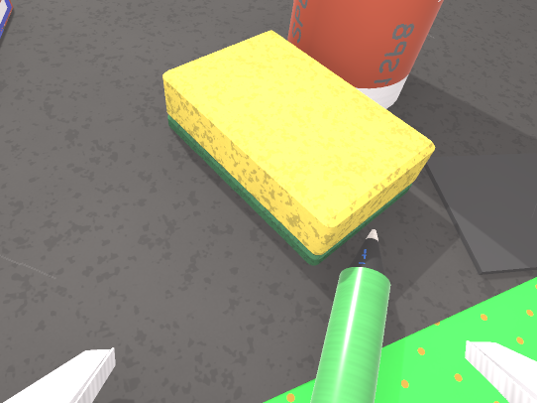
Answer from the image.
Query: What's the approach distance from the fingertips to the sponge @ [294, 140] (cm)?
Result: Estimated 3.7 centimetres.
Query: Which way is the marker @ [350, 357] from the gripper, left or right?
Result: From what I can see, right.
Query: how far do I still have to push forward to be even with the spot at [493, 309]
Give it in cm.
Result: Roughly 2.8 centimetres.
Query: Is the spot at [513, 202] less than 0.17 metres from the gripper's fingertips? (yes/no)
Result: yes
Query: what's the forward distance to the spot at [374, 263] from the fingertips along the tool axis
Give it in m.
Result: That'd be 0.021 metres.
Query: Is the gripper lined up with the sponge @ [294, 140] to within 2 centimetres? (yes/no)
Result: no
